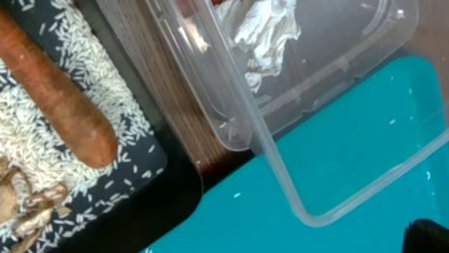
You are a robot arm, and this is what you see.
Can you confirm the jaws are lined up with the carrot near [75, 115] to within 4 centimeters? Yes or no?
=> No
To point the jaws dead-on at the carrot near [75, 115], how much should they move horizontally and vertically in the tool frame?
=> Left by 6.8 centimeters / down by 5.2 centimeters
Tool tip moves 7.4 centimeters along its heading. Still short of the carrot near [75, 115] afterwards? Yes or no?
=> Yes
